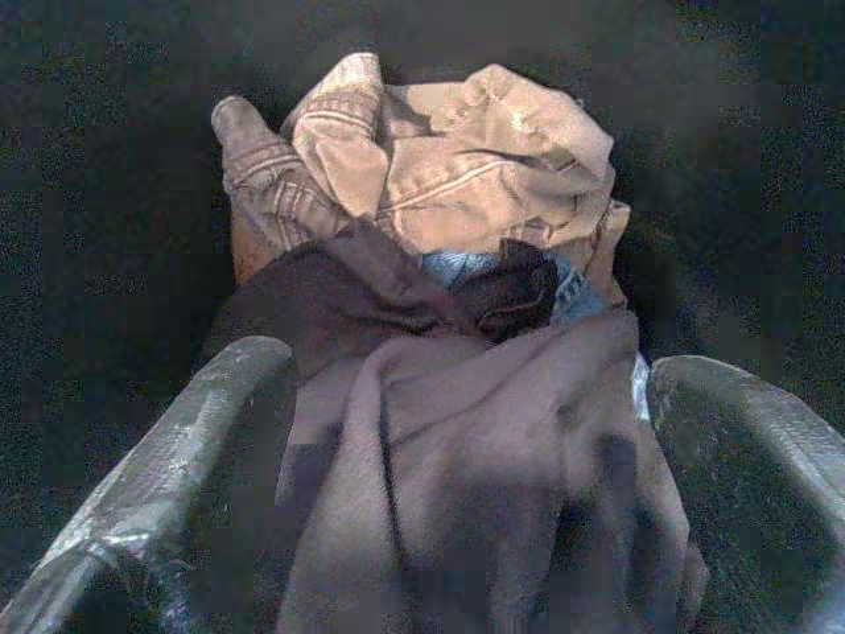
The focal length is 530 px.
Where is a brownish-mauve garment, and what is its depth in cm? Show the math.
Pixel: (485, 159)
Endpoints: (223, 161), (612, 186)
Size in pixels = sqrt((612 - 223)^2 + (186 - 161)^2) = 390 px
Real size: about 16.0 cm
Distance = focal length * real size / size in pixels = 530 * 16.0 / 390 = 21.7 cm
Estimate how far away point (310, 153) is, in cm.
21.6
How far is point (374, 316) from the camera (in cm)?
20.9
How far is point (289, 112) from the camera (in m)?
0.229
